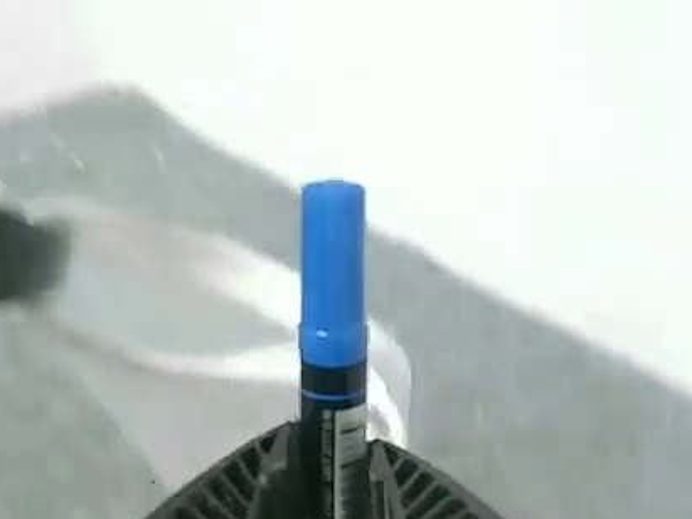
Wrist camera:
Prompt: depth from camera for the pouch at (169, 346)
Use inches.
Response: Around 20.0 in.

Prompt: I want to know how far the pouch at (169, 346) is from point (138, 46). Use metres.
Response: Around 0.330 m.

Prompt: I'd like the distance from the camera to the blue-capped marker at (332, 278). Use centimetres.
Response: Around 11.5 cm.

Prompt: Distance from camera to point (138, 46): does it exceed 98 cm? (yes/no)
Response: No.

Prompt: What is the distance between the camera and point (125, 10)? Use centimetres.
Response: Around 69.8 cm.

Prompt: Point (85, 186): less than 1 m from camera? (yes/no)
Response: Yes.

